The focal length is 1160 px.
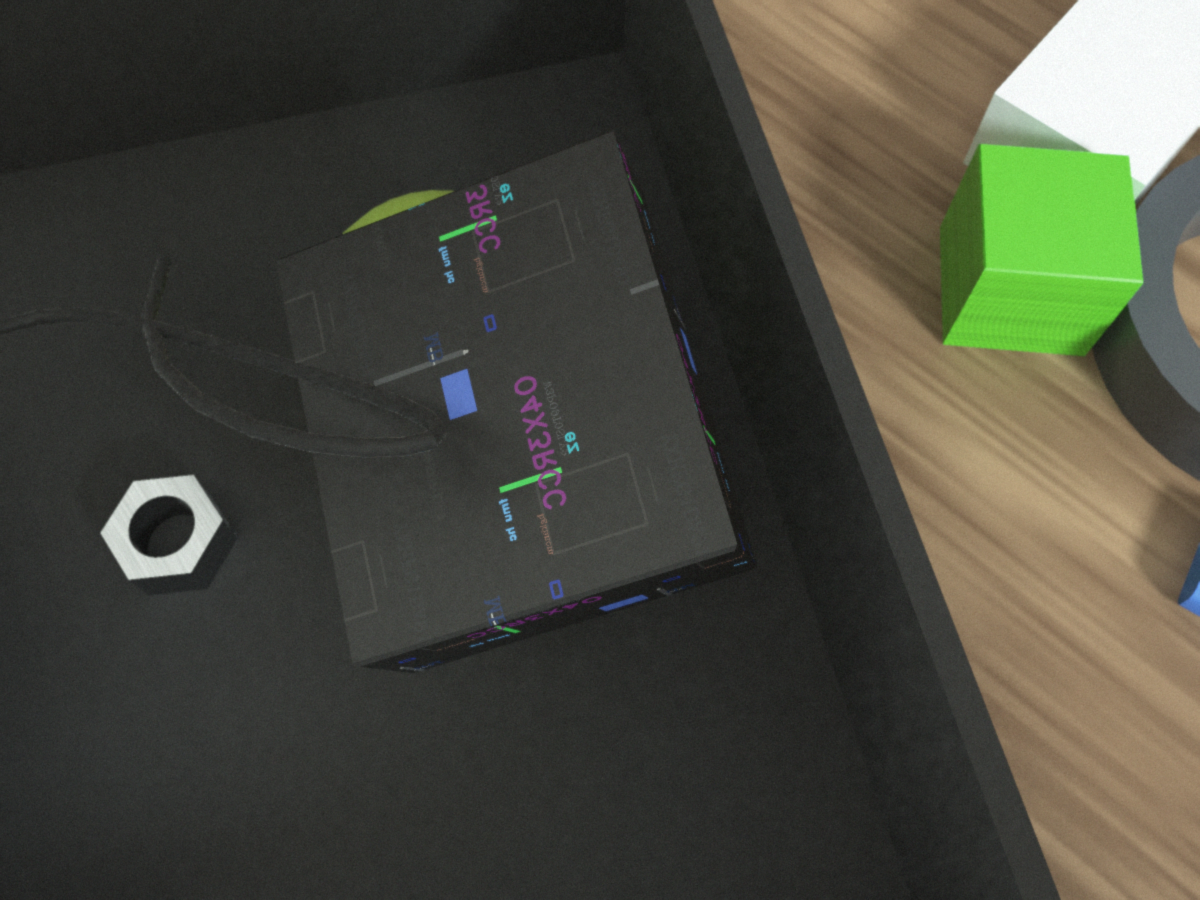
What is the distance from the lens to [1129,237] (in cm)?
29.1

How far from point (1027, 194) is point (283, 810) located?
9.37 inches

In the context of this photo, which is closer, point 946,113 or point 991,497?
point 991,497

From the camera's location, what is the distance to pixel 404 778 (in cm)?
27.4

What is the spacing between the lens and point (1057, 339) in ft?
1.032

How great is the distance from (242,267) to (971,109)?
224mm

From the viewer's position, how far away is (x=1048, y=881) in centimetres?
19.7

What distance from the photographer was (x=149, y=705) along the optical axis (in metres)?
0.281

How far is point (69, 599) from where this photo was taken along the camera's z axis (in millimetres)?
291

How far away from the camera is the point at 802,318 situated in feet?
0.796

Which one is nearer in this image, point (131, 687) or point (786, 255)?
point (786, 255)

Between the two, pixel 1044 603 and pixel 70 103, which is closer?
pixel 1044 603

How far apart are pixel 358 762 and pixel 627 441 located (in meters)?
0.118

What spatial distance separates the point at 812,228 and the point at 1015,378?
72 mm

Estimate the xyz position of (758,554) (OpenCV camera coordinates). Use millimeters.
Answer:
(40, 27, 296)

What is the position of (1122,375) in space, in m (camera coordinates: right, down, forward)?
(0.139, -0.020, 0.309)

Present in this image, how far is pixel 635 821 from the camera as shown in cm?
27.0
